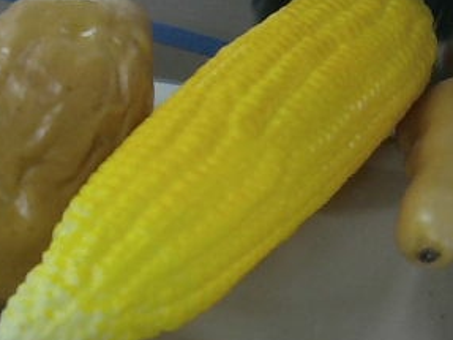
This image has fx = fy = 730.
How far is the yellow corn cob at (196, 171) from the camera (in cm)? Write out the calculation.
Physical size: about 4.6 cm
Endpoints: (146, 118), (269, 250)
Apparent size = sqrt((269 - 146)^2 + (250 - 118)^2) = 180 px
Distance from the camera = focal length * physical size / apparent size = 730 * 4.6 / 180 = 18.7 cm
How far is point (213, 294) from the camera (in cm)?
18.1
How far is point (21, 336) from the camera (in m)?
0.17
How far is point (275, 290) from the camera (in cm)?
22.1
